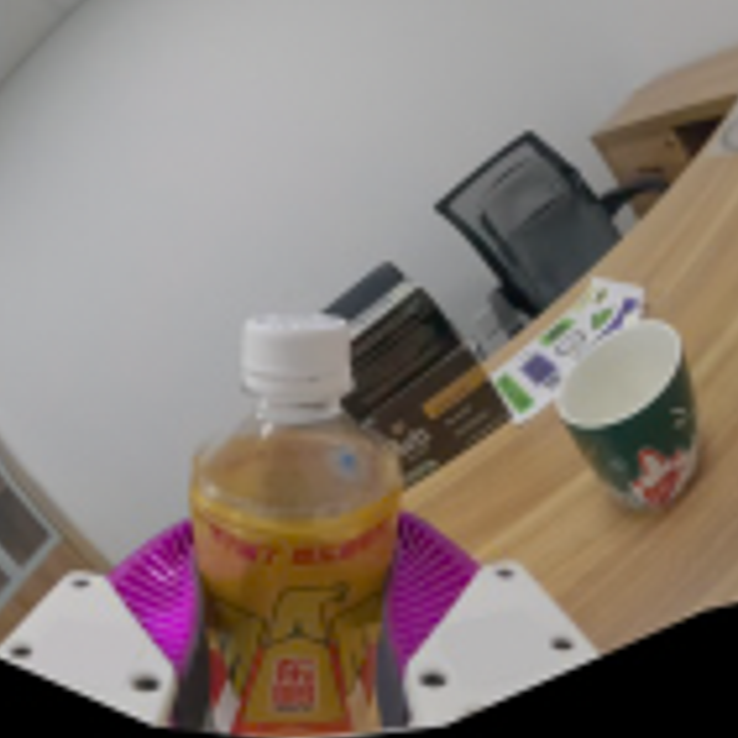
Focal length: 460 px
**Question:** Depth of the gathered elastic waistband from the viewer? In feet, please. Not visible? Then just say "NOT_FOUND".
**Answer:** NOT_FOUND

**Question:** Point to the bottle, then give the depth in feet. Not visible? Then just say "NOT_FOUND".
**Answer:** (295, 531), 0.3ft

